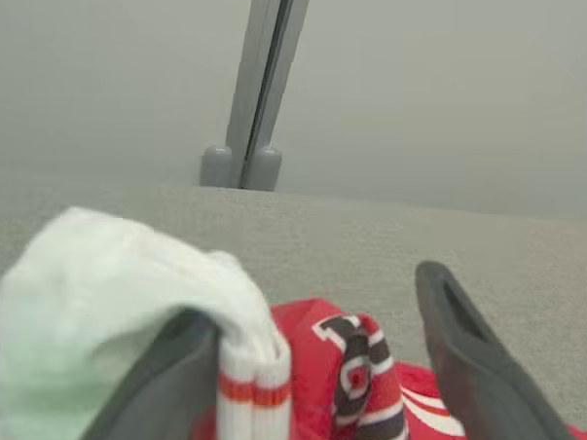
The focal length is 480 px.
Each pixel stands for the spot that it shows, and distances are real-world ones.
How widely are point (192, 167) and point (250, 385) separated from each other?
596 mm

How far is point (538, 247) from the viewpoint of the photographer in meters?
0.416

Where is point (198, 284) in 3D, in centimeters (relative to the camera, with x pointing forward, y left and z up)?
(8.8, 1.7, -1.2)

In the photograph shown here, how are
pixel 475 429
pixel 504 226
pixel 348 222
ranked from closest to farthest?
pixel 475 429
pixel 348 222
pixel 504 226

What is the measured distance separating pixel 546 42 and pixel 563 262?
1.250 ft

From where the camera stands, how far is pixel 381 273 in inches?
12.72

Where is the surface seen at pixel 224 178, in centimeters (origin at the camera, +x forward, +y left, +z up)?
(67.4, 9.5, 5.6)

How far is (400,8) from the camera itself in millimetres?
576

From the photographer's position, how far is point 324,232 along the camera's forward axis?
355 mm

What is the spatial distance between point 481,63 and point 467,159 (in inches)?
6.27

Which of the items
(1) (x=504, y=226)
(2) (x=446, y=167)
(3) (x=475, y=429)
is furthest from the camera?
(2) (x=446, y=167)

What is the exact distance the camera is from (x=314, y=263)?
12.48 inches

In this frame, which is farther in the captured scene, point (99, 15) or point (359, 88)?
point (359, 88)

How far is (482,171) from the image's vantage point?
30.24 inches

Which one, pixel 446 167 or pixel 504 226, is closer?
pixel 504 226

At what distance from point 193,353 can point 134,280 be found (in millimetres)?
18

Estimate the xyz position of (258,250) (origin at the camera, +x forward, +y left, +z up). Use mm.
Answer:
(315, 23, -21)

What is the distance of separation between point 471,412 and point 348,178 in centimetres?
67.3

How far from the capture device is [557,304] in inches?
13.55

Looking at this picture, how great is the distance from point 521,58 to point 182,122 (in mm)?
468

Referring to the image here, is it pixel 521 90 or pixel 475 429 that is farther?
pixel 521 90

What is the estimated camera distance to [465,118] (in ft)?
2.284

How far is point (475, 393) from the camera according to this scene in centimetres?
7.1
